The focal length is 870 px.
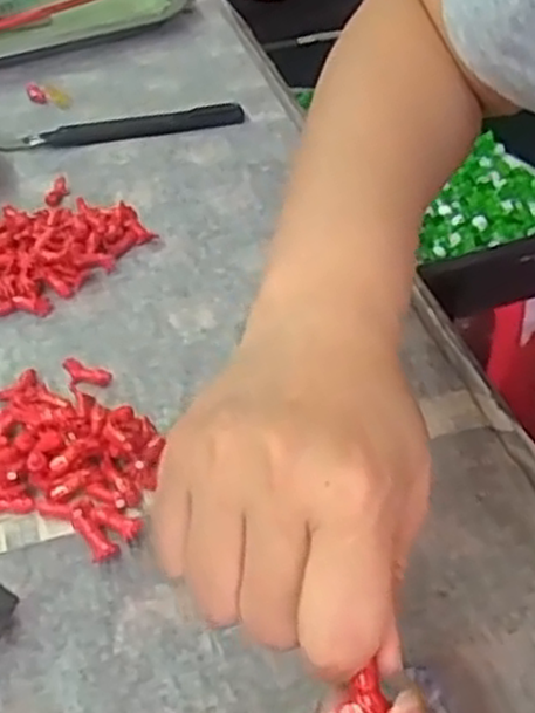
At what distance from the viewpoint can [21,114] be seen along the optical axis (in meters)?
0.556

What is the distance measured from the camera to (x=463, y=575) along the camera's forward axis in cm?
33.1

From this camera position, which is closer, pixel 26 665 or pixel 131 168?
pixel 26 665

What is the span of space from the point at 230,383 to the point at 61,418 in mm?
117

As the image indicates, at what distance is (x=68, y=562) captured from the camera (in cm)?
33.3

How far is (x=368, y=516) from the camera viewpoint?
229mm

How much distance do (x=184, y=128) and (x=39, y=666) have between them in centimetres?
34.3

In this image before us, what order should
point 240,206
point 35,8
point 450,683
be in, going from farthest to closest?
point 35,8 > point 240,206 > point 450,683

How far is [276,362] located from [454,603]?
0.392ft

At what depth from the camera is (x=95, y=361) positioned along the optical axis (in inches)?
15.83

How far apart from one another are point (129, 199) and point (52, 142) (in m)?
0.076

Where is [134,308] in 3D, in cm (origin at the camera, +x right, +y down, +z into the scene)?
(-6.7, -2.4, 42.9)

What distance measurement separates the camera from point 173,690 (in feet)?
0.988

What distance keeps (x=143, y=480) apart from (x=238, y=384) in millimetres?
110

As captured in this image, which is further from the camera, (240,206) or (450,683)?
(240,206)

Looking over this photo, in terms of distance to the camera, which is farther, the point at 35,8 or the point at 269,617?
the point at 35,8

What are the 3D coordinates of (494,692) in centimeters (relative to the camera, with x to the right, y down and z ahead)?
(7.3, 10.9, 30.1)

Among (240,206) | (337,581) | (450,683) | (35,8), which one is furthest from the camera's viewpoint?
(35,8)

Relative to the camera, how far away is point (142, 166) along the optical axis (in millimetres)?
508

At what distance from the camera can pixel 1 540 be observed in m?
0.338

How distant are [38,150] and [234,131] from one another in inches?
4.83

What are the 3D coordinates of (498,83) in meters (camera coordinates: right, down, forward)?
(0.093, -0.111, 0.358)

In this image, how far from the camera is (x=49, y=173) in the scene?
505 millimetres
